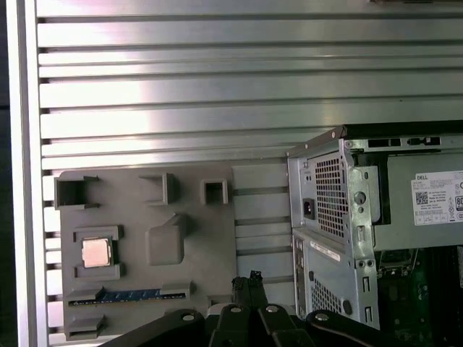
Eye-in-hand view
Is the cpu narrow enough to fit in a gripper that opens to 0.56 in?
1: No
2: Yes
1
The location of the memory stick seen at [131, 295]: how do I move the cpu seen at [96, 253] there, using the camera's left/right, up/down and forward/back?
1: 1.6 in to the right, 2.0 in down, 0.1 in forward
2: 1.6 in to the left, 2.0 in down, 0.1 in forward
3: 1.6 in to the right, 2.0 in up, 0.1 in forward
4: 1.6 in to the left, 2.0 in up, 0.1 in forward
1
